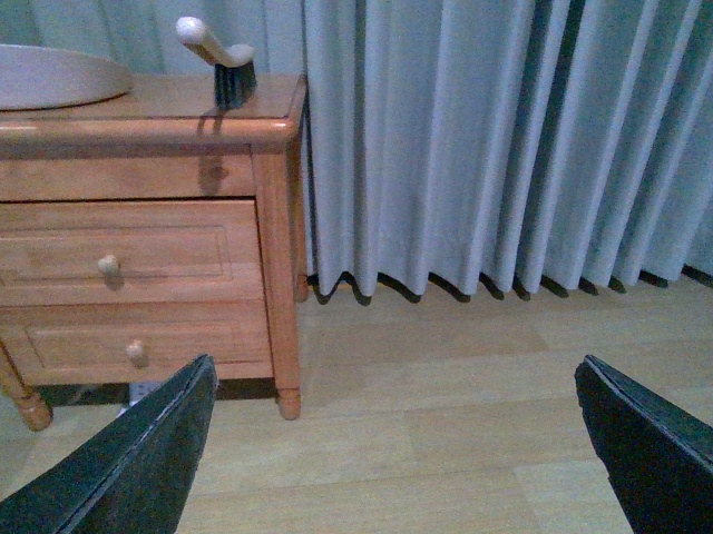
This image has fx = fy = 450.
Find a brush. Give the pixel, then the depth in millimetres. (224,57), 503 millimeters
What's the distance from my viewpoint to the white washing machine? I can't see the white washing machine here.
